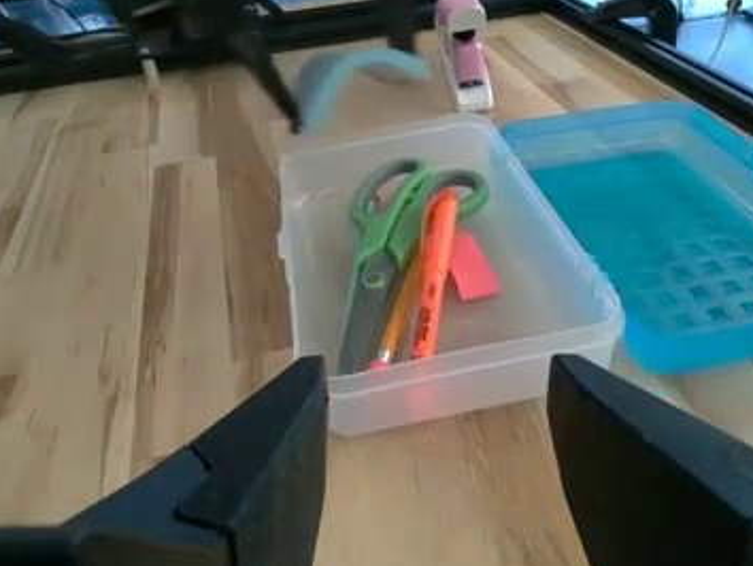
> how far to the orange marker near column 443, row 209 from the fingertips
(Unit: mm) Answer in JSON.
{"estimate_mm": 264}
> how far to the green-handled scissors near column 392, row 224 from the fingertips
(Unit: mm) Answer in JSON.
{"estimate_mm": 267}
